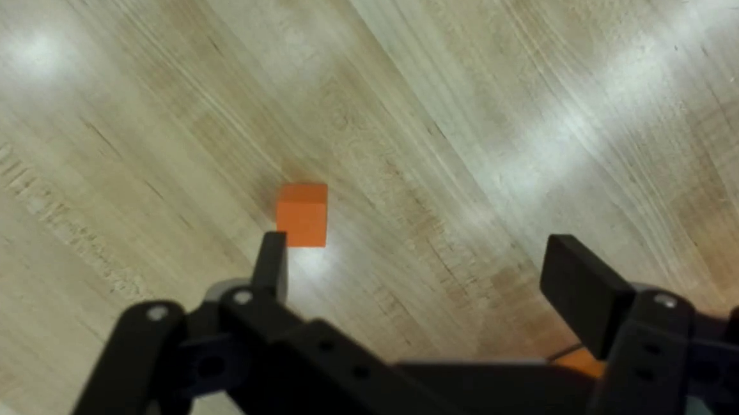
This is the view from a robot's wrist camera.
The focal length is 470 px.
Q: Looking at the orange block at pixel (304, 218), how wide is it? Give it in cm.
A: Close to 2.6 centimeters.
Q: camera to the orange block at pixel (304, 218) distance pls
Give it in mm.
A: The camera is 237 millimeters from the orange block at pixel (304, 218).
